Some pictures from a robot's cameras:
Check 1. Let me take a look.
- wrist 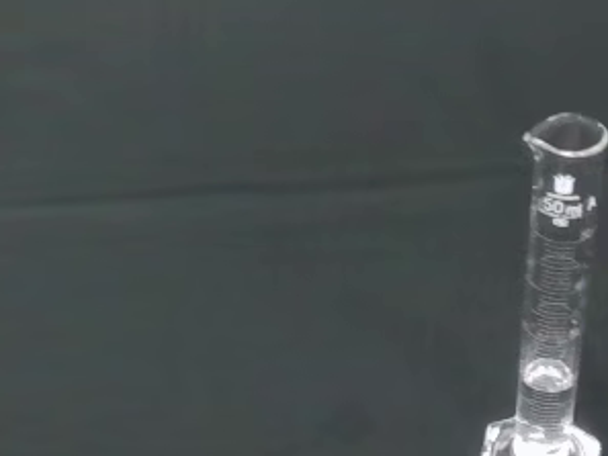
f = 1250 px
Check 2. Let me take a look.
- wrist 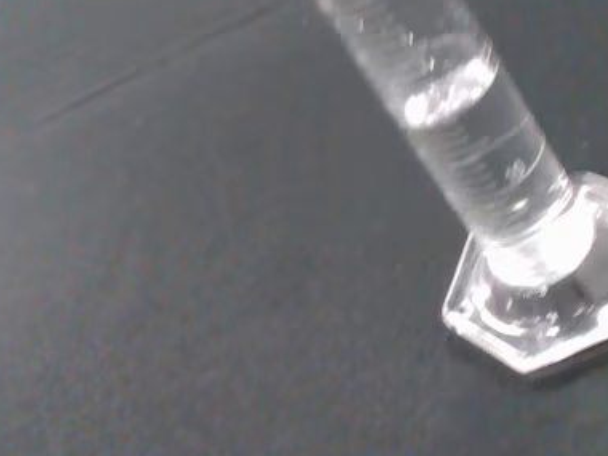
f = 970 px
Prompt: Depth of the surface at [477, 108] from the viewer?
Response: Around 20.7 cm.

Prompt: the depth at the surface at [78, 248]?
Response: Around 41.0 cm.

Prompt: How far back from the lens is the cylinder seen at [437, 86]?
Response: Around 20.3 cm.

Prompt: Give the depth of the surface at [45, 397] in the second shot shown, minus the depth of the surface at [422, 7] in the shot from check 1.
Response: -57.6 cm.

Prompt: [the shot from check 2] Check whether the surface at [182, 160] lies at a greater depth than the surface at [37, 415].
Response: Yes.

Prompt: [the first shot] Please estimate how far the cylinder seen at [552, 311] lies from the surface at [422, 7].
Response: Around 45.4 cm.

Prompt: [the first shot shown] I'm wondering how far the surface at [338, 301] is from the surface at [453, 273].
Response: Around 6.8 cm.

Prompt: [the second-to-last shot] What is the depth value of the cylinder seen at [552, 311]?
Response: Around 51.3 cm.

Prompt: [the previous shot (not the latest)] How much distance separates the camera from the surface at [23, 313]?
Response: Around 69.5 cm.

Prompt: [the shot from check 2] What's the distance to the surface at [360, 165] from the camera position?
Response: Around 33.8 cm.

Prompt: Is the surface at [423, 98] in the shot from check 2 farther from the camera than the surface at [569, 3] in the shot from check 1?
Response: No.

